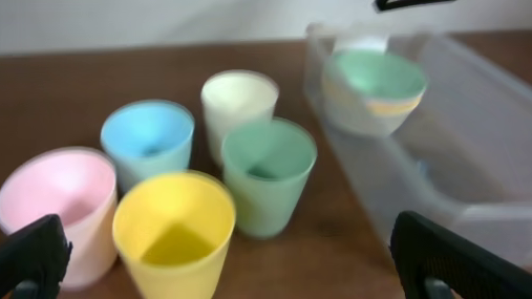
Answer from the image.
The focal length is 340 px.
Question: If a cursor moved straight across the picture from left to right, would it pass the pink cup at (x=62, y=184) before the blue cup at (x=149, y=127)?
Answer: yes

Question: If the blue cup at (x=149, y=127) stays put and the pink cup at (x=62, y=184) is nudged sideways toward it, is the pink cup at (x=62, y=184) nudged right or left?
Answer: right

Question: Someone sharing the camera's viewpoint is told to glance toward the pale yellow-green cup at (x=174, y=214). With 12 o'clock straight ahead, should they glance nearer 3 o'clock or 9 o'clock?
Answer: 9 o'clock

